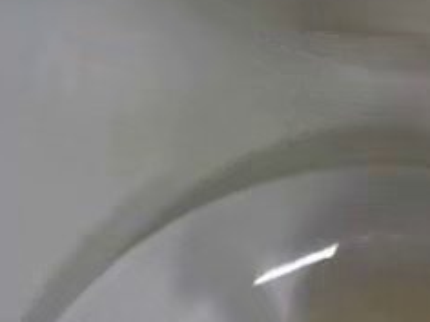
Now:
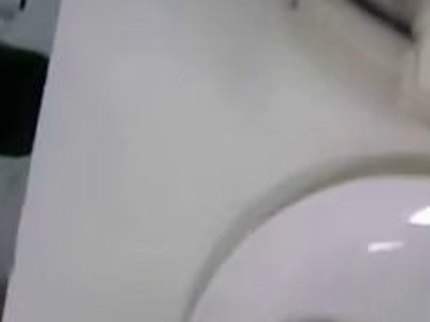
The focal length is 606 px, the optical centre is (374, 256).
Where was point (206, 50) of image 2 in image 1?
out of view
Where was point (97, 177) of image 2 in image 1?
out of view
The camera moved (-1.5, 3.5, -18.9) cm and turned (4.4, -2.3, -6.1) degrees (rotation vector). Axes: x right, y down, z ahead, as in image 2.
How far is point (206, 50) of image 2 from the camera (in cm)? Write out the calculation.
In image 1: out of view, so can't triangulate
Depth ~ 45.0 cm
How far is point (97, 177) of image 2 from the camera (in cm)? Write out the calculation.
In image 1: out of view, so can't triangulate
Depth ~ 43.2 cm
